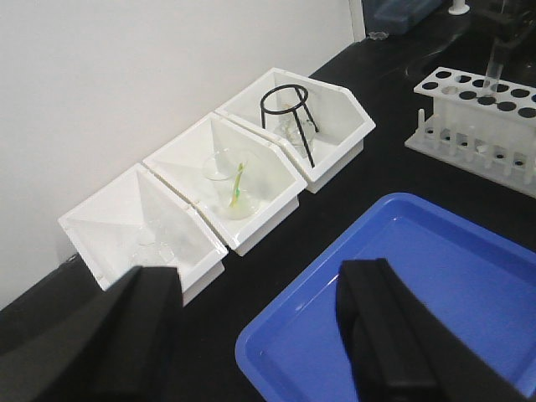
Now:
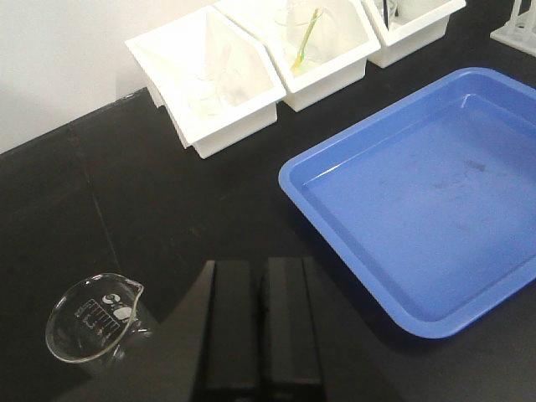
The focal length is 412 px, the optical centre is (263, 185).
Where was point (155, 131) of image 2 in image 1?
hidden
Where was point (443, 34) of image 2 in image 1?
[362, 149]
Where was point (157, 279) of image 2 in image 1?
out of view
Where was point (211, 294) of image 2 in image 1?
on the gripper
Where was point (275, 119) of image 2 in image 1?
[222, 269]
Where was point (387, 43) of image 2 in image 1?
[312, 180]
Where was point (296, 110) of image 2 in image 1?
[242, 254]
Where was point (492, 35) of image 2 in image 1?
[406, 144]
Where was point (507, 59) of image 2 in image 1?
[422, 171]
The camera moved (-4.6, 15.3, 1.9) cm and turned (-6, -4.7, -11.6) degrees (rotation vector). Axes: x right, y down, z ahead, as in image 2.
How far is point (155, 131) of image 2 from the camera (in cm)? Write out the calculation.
In image 1: hidden, so can't triangulate
Estimated depth ≈ 67.2 cm
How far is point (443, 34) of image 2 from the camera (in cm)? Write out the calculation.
In image 1: (362, 149)
Lens distortion: small
Without the rotation = (362, 149) rotated by (6, 4.7, 11.6) degrees = (410, 129)
Shift in y = 129 − 34 = 95 px
Pixels from centre = 129 − 185 = -56 px
Depth = (focal length × move down − pixels from centre × move ahead) / shift = (412 × 15.3 − (-56) × 1.9) / 95 = (6303.6 − (-106.4)) / 95 = 6410 / 95 = 67.5 cm
